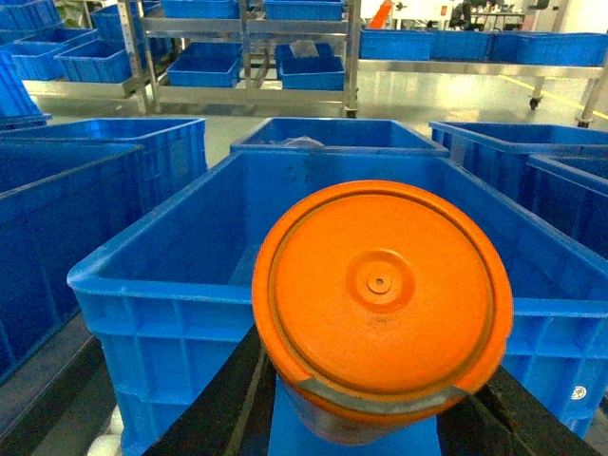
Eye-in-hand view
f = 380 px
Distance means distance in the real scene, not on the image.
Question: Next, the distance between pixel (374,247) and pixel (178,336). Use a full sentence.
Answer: The segment joining pixel (374,247) and pixel (178,336) has a length of 16.6 cm.

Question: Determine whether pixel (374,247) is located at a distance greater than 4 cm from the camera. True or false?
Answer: true

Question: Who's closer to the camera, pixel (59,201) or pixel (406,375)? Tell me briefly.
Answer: Depth-wise, of pixel (59,201) and pixel (406,375), the nearer is pixel (406,375).

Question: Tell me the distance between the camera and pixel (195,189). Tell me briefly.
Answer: The z-distance from the camera to pixel (195,189) is 37.4 cm.

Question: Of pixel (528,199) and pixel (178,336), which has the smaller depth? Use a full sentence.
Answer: In the depth comparison of pixel (528,199) and pixel (178,336), the closer one is pixel (178,336).

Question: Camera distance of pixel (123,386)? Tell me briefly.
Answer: Along the camera's viewing axis, pixel (123,386) is 23.0 cm out.

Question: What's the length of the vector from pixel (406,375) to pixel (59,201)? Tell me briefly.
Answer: From pixel (406,375) to pixel (59,201) it is 46.5 cm.

